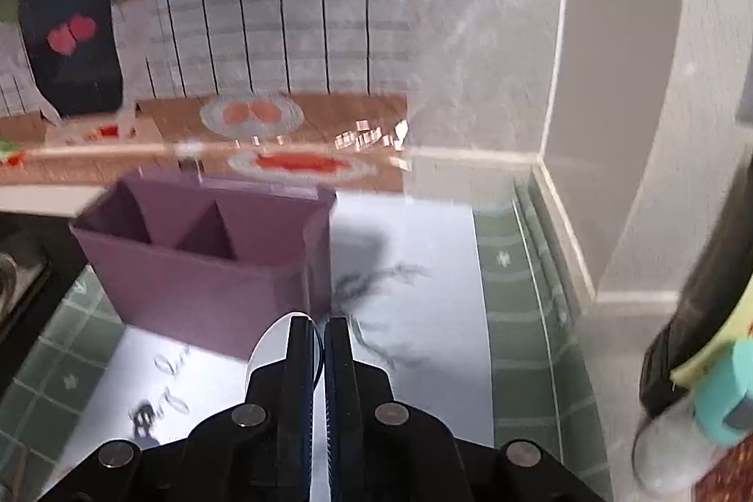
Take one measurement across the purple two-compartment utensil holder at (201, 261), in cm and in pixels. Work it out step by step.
Physical span ≈ 13.2 cm
Opposite edges: (191, 343), (211, 176)
Span in pixels = √((211 − 191)² + (343 − 176)²) = 168 px
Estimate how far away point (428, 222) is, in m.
0.427
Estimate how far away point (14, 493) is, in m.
0.207
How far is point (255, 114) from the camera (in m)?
0.449
